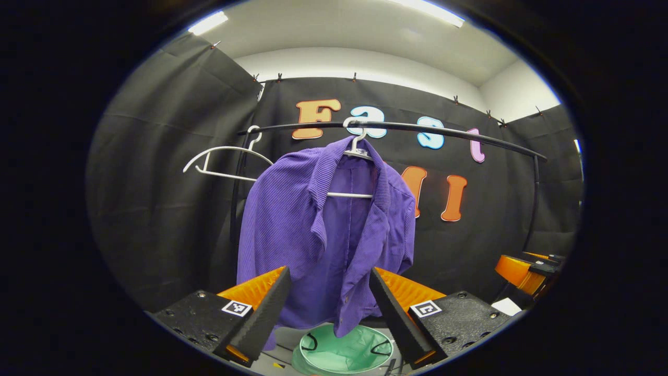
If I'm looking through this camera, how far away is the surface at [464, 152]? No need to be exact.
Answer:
27 in, roughly.
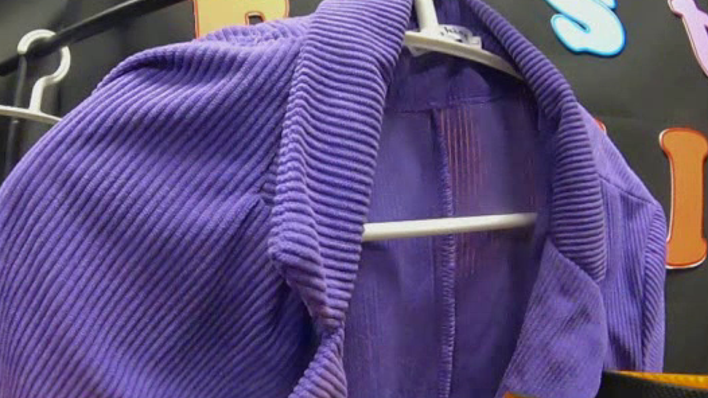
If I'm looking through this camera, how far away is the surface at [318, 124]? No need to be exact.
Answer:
5 in, roughly.
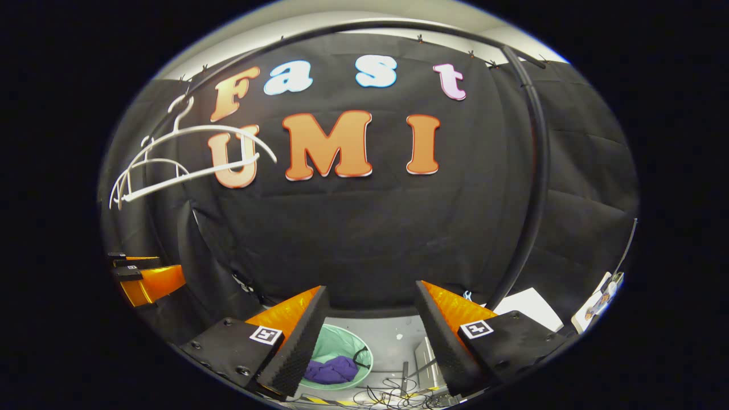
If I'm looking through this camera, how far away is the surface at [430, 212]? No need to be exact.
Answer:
34 in, roughly.
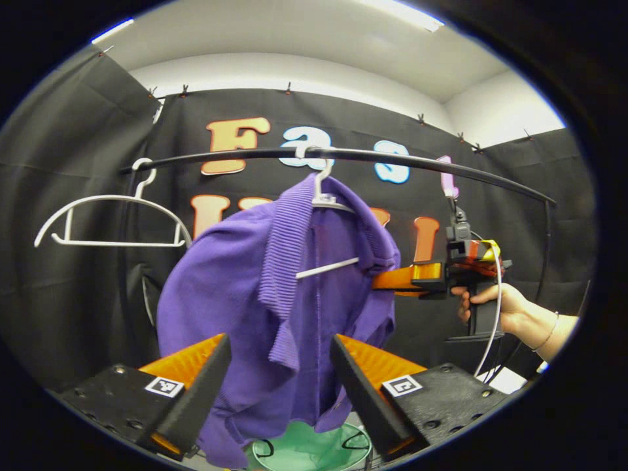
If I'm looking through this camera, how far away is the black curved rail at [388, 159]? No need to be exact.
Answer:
10 in, roughly.
